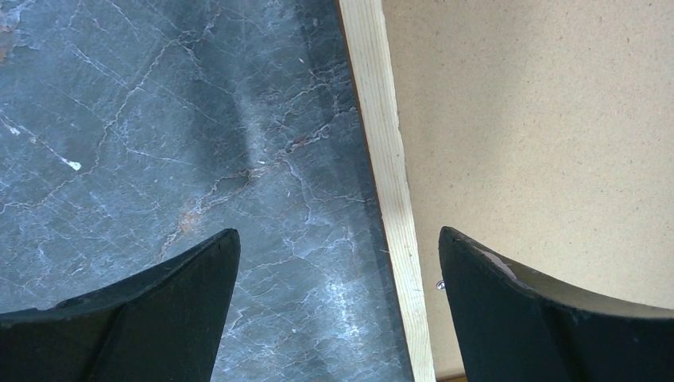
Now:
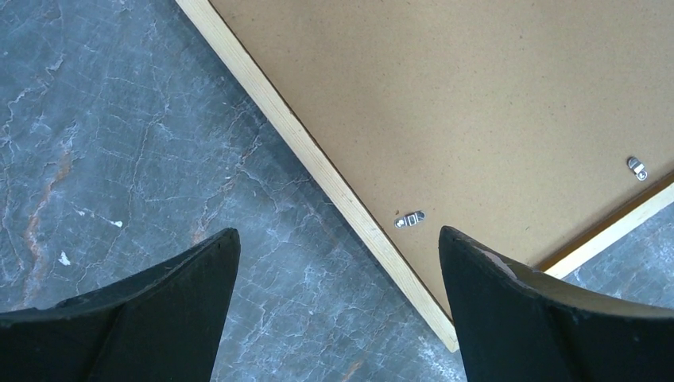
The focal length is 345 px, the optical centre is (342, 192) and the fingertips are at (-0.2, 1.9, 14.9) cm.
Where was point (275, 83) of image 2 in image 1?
[397, 76]
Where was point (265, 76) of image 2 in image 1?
[391, 60]
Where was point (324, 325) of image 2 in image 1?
[302, 345]
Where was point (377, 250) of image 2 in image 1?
[407, 309]
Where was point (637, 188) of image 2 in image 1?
out of view
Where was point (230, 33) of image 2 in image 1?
out of view
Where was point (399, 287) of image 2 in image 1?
[406, 340]
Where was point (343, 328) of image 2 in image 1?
[321, 352]
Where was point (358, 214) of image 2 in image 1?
[410, 271]
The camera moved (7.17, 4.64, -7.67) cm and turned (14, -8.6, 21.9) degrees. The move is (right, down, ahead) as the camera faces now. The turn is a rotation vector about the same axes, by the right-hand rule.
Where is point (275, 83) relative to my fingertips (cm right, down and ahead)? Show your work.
Match in image 1: (397, 76)
Lens distortion: small
Corrected for the turn = (397, 76) rotated by (-14, 8.6, -21.9) degrees = (415, 140)
Shift in x = 415 - 275 = 140 px
Pixels from centre = 415 - 342 = 73 px
Depth = (focal length · move right - pixels from centre · move ahead) / shift = (345 · 7.17 - 73 · (-7.67)) / 140 = (2473.65 - (-559.91)) / 140 = 3033.56 / 140 = 21.7 cm
Right of the camera = (x - centre x) · depth / focal length = (275 - 342) · 21.7 / 345 = -4.2 cm
Down from the camera = (y - centre y) · depth / focal length = (83 - 192) · 21.7 / 345 = -6.9 cm
Offset = (right, down, depth) - fingertips = (-4.2, -6.9, 21.7) - (-0.2, 1.9, 14.9) = (-4.0, -8.8, 6.8) cm
Between the fingers? no
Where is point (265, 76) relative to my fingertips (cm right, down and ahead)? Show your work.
Match in image 1: (391, 60)
Lens distortion: small
Corrected for the turn = (391, 60) rotated by (-14, 8.6, -21.9) degrees = (404, 129)
Shift in x = 404 - 265 = 139 px
Pixels from centre = 404 - 342 = 62 px
Depth = (focal length · move right - pixels from centre · move ahead) / shift = (345 · 7.17 - 62 · (-7.67)) / 139 = (2473.65 - (-475.54)) / 139 = 2949.19 / 139 = 21.2 cm
Right of the camera = (x - centre x) · depth / focal length = (265 - 342) · 21.2 / 345 = -4.7 cm
Down from the camera = (y - centre y) · depth / focal length = (76 - 192) · 21.2 / 345 = -7.1 cm
Offset = (right, down, depth) - fingertips = (-4.7, -7.1, 21.2) - (-0.2, 1.9, 14.9) = (-4.5, -9.0, 6.3) cm
Between the fingers? no
